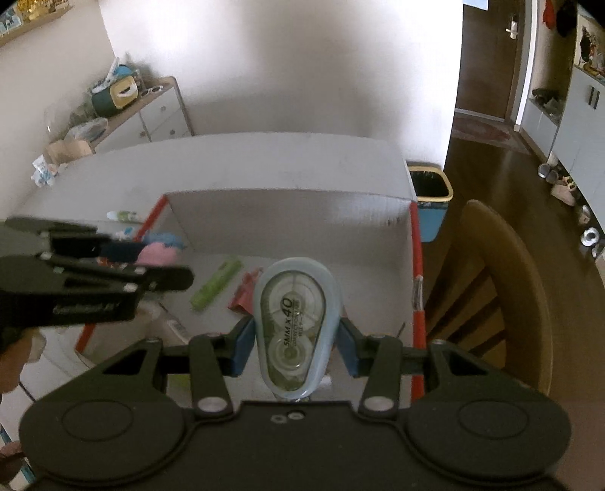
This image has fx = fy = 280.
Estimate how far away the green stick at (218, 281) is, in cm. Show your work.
Physical size ≈ 8.4 cm
Edges: (192, 309), (239, 259)
Size in the image = √((239 - 192)² + (309 - 259)²) = 69 px
Distance from the camera = focal length · physical size / size in the image = 280 · 8.4 / 69 = 34.1 cm
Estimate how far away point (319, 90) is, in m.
1.031
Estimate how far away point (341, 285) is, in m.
0.311
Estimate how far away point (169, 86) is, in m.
1.045
